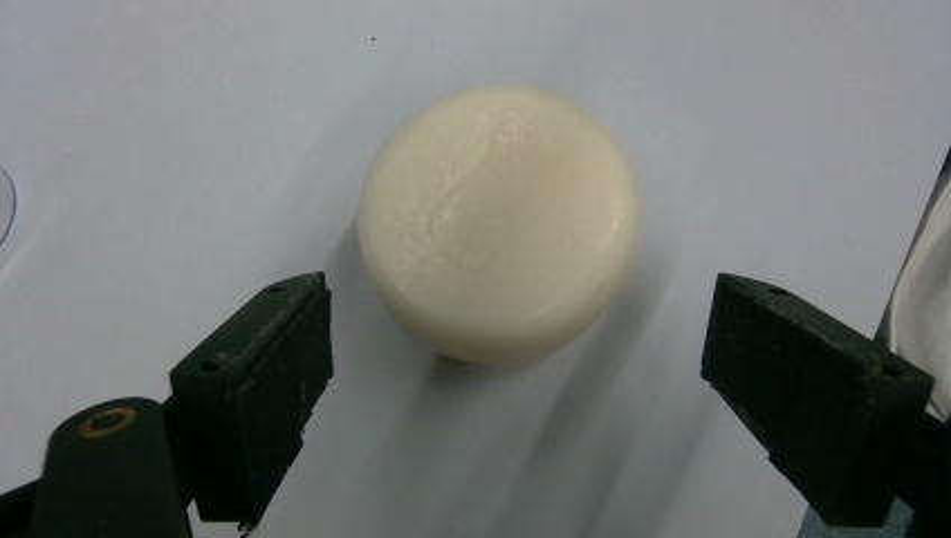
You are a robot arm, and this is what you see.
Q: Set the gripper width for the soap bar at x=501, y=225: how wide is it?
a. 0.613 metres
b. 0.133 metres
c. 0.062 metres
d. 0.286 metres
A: c
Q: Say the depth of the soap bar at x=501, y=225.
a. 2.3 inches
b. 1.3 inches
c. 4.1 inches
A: c
